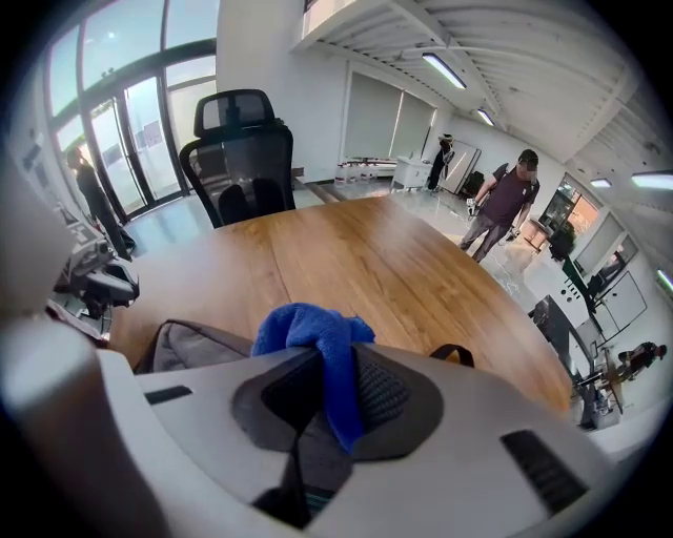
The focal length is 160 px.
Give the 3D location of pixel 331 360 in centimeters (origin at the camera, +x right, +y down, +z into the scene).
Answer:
(-0.4, 6.0, 8.9)

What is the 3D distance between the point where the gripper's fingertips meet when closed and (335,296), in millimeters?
184

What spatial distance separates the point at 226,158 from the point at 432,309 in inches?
36.88

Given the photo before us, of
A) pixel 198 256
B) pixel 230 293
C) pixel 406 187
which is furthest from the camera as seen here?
pixel 406 187

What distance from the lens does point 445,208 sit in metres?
3.382

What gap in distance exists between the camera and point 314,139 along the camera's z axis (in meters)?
2.766

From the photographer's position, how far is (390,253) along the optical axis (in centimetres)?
38.8

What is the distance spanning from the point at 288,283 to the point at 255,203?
2.079 feet

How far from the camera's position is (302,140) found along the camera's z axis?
8.790 feet

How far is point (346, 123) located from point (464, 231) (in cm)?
341.6

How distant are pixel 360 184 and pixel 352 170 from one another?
15.18 inches

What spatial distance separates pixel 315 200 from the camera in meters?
2.486

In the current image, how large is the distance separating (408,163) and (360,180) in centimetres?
125.2

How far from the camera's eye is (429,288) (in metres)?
0.322

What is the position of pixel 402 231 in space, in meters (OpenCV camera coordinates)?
(0.198, -0.102, 0.465)

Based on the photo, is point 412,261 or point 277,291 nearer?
point 277,291

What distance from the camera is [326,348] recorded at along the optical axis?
0.298 ft

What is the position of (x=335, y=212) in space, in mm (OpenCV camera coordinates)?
(-7, -169, 503)

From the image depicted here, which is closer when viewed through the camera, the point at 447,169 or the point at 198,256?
the point at 198,256

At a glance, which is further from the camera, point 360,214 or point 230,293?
point 360,214

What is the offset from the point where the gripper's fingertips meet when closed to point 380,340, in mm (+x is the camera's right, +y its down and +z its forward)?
(75, 71, 132)

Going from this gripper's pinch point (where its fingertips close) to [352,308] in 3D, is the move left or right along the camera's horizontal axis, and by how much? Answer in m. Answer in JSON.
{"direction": "right", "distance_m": 0.033}

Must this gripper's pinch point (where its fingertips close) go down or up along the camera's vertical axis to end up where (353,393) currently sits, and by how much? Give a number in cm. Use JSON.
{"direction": "down", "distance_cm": 3.3}

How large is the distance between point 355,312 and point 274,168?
79.5cm

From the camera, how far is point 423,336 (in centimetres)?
24.6

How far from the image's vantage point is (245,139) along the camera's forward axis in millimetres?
553

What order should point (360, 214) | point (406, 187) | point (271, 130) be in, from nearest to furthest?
point (360, 214), point (271, 130), point (406, 187)
